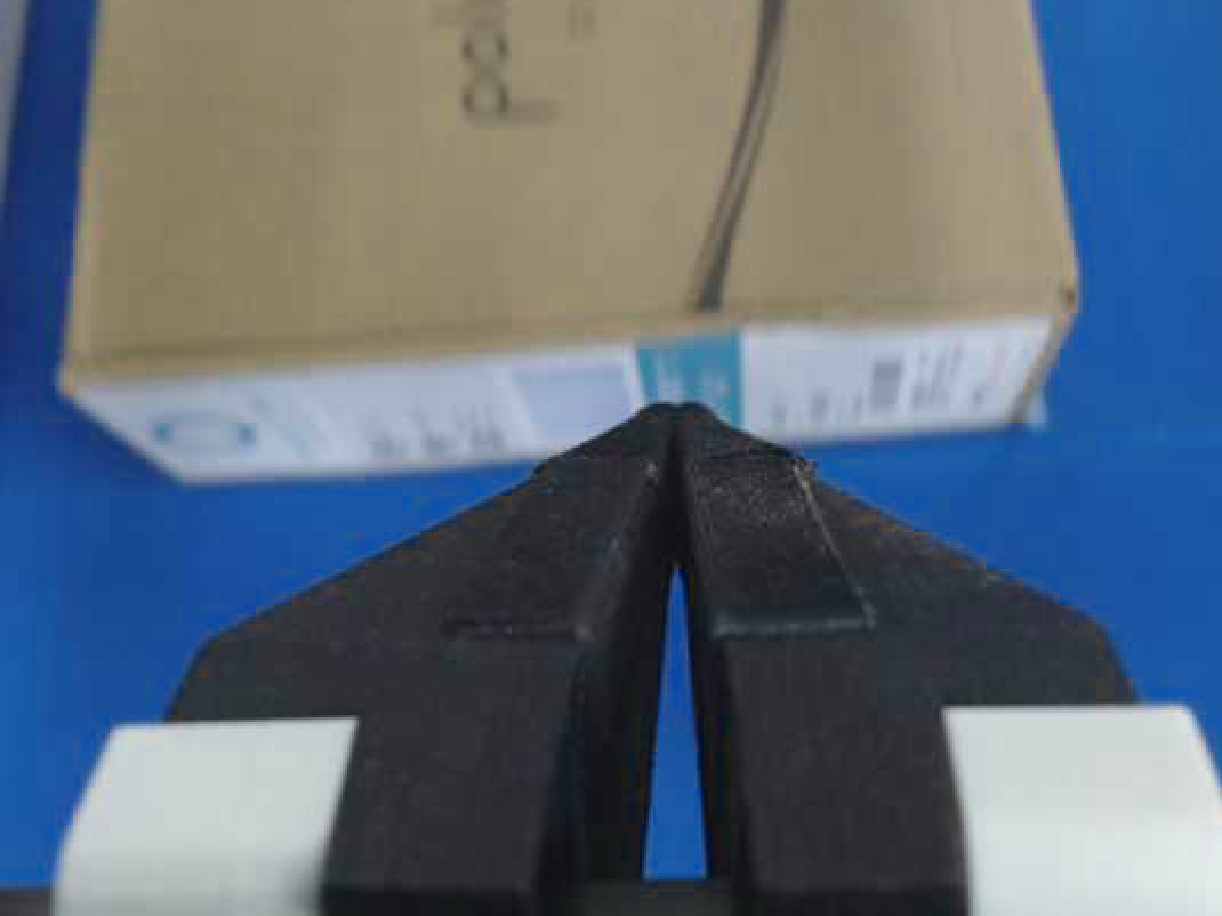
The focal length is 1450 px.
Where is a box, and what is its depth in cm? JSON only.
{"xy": [574, 92], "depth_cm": 29.6}
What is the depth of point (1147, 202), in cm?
35.4
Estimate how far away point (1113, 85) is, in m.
0.363
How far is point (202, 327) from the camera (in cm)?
28.5
